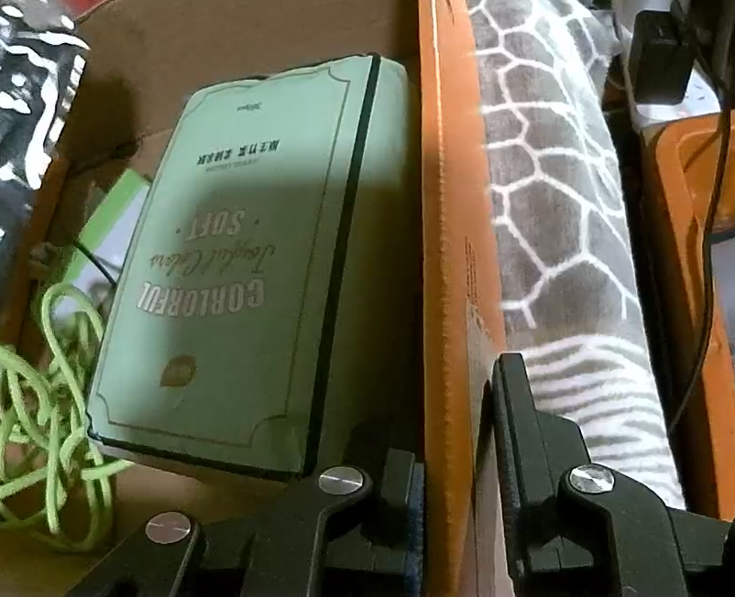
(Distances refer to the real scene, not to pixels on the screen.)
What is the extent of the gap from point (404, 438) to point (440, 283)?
0.03 metres

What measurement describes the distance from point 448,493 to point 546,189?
0.475ft

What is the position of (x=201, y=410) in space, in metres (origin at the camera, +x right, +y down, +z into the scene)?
(-0.040, 0.027, 0.129)

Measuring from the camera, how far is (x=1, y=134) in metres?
0.19

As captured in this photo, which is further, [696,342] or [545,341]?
[696,342]

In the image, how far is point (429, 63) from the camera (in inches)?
4.97

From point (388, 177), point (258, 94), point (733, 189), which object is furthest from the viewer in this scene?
point (733, 189)

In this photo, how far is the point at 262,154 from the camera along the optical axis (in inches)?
6.05

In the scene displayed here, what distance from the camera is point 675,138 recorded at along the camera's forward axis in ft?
0.83

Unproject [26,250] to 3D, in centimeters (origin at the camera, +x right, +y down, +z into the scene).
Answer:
(-21.6, -2.2, 30.7)

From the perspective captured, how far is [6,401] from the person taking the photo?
0.704 ft

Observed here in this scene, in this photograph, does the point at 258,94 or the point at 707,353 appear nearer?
the point at 258,94

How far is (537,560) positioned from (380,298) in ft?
0.24

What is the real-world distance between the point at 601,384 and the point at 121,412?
0.14 meters

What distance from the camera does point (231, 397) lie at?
0.13 m

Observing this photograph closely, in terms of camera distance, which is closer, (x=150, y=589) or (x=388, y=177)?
(x=150, y=589)

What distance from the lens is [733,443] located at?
0.20m

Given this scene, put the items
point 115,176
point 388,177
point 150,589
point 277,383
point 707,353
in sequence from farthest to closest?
point 115,176 → point 707,353 → point 388,177 → point 277,383 → point 150,589

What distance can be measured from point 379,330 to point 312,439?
0.03 meters

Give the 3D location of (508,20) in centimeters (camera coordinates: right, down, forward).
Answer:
(6.6, -13.5, 24.4)

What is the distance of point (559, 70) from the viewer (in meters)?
0.23

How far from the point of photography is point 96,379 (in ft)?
0.49

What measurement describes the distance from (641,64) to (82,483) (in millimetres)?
435
